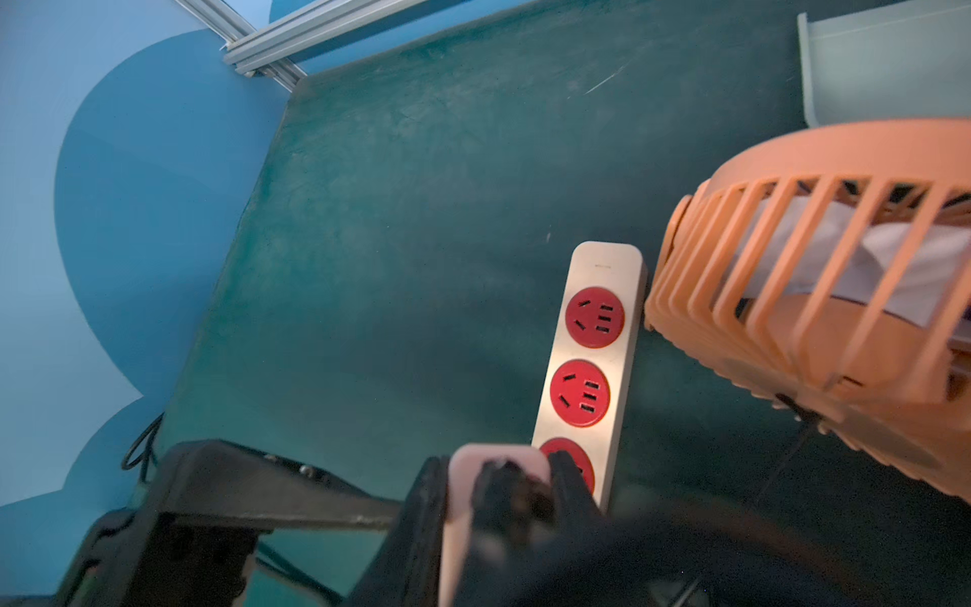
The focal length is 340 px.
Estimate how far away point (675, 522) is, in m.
0.052
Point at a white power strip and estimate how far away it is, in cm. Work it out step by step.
Position in the image: (598, 323)
Edge pixels: (549, 365), (628, 379)
Size in the image = sqrt((628 - 549)^2 + (379 - 365)^2) = 80 px
Physical size ≈ 4.8 cm
Depth = focal length * physical size / size in the image = 340 * 4.8 / 80 = 20.4 cm
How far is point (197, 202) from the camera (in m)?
0.547
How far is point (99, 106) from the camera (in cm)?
46.7
